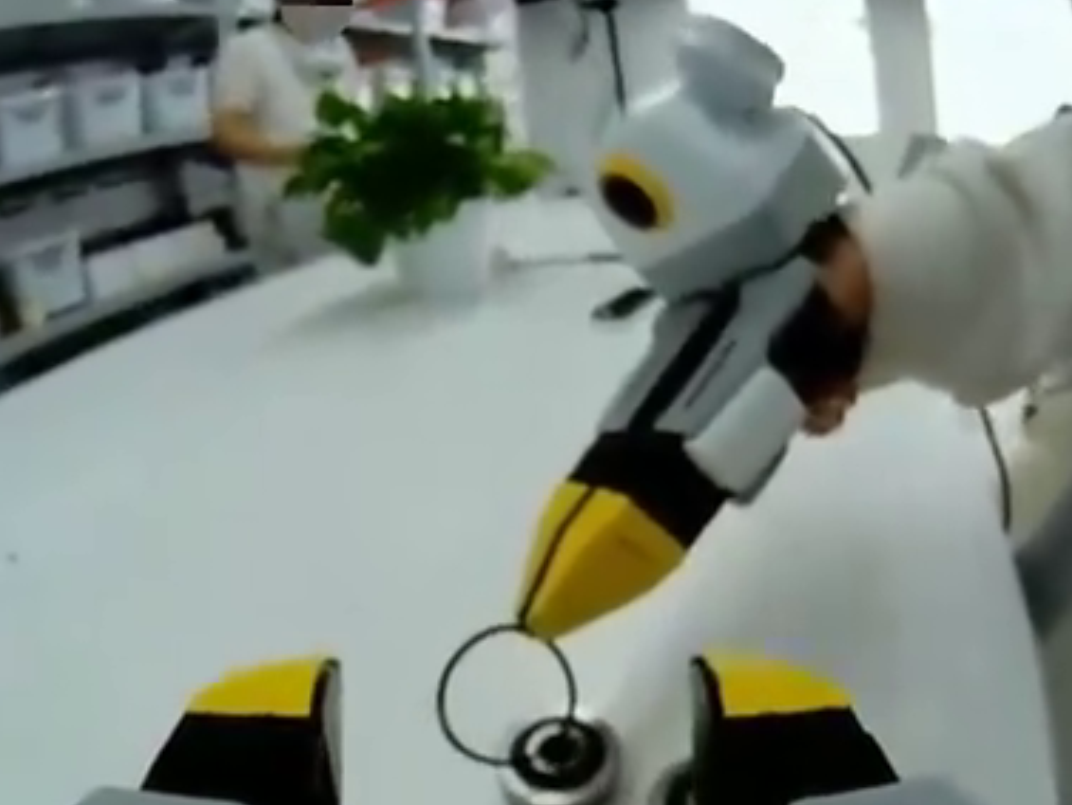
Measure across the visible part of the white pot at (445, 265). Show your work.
Actual size ≈ 13.7 cm
Edge pixels: (390, 251), (490, 251)
Size in the image = 490 − 390 = 100 px
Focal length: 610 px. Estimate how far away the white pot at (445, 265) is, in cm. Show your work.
Depth = focal length × actual size / size in the image = 610 × 13.7 / 100 = 83.6 cm
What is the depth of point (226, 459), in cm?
43.9
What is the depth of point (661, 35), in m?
4.459
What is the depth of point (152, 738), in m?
0.193
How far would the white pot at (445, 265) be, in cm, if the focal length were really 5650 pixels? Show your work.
Depth = focal length × actual size / size in the image = 5650 × 13.7 / 100 = 774.0 cm
